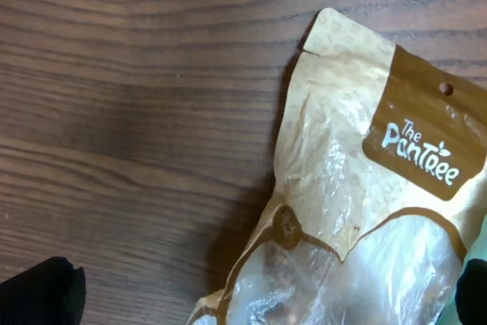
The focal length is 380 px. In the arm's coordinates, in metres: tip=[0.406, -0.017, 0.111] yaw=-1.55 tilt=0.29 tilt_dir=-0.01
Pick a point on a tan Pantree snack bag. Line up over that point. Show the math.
Tan Pantree snack bag: pixel (403, 142)
Spot straight below the gripper: (253, 173)
Error right in the image: about 0.071 m
Error up in the image: about 0.022 m
Image right, in the arm's axes = (cos(yaw), sin(yaw)) = (cos(-1.55), sin(-1.55)) = (0.021, -1.000)
Image up, in the arm's axes = (-sin(yaw), cos(yaw)) = (1.000, 0.021)
Move = error right * image right + error up * image up = 0.071 * (0.021, -1.000) + 0.022 * (1.000, 0.021) = (0.023, -0.071) m
Target = tip + move = (0.406, -0.017) + (0.023, -0.071) = (0.429, -0.088) m
Distance to move = sqrt(0.023^2 + (-0.071)^2) = 0.075 m
Already lined up (within 0.02 m)? 0.075 >= 0.02, so no
